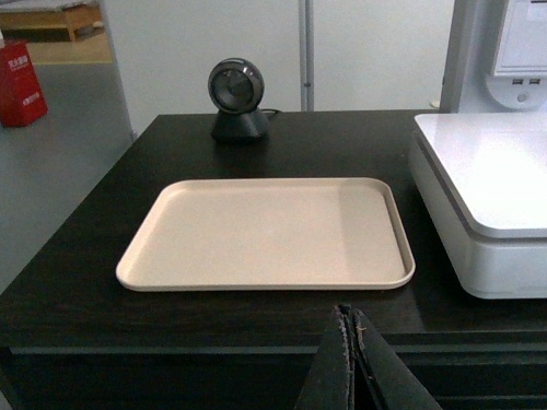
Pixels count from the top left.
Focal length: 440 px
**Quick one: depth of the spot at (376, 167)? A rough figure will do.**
65 cm.

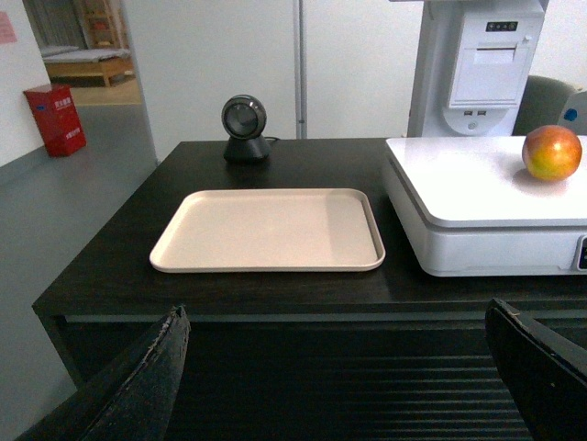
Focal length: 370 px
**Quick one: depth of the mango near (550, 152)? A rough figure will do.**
43 cm.

